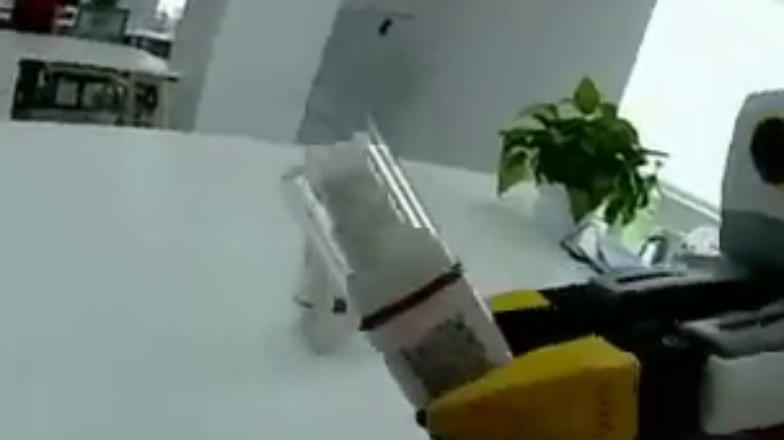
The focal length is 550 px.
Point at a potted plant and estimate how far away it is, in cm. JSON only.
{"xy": [578, 151], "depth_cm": 115.3}
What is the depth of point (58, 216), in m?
0.512
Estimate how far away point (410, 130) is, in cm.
318.5
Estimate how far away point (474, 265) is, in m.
0.871
